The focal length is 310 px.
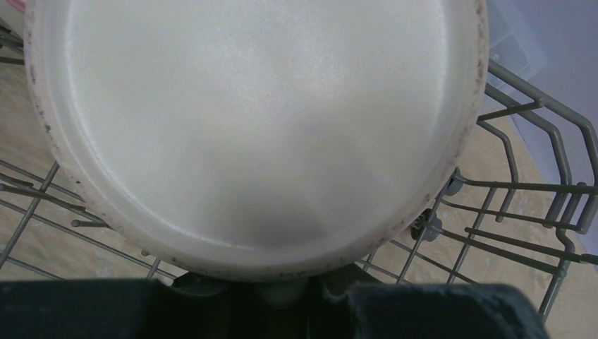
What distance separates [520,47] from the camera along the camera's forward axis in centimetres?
30.0

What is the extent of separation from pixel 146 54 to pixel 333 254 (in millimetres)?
67

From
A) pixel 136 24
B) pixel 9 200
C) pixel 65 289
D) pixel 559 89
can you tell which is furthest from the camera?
pixel 559 89

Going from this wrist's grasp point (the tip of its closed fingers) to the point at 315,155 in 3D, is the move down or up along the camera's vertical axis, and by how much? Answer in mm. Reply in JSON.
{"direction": "up", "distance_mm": 28}

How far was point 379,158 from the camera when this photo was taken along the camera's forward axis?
78 mm

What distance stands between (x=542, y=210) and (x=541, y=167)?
0.164 ft

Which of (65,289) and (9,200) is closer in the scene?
(65,289)

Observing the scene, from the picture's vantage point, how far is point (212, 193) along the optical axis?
7.6 cm

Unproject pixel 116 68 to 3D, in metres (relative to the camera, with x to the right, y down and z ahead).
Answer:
(-0.044, -0.024, 0.072)

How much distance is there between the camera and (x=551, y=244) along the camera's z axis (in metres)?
0.356

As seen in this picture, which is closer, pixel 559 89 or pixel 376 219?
pixel 376 219

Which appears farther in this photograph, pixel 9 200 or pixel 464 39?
pixel 9 200

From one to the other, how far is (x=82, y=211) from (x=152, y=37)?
0.820 ft

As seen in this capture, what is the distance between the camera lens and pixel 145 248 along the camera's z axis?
0.247 feet

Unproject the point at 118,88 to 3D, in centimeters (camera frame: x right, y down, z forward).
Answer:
(-4.4, -2.0, 7.2)

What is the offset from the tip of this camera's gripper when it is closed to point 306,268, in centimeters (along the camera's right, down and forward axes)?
(0.8, 0.0, -7.2)

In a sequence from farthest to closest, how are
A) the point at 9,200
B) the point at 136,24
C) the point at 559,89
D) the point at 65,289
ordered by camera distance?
the point at 559,89, the point at 9,200, the point at 136,24, the point at 65,289

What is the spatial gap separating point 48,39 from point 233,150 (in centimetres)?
4.7

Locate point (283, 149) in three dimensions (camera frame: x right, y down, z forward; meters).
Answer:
(-0.005, -0.005, 0.076)

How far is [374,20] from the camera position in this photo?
7.4 cm

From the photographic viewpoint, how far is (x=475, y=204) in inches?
13.48

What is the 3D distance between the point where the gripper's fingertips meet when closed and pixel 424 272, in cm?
25.0

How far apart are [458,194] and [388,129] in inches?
12.05

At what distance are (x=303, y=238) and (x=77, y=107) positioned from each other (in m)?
0.063

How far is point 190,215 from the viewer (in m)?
0.076

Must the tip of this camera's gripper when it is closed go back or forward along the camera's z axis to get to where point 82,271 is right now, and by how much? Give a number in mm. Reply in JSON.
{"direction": "forward", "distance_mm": 117}

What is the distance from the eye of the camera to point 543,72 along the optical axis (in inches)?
11.90
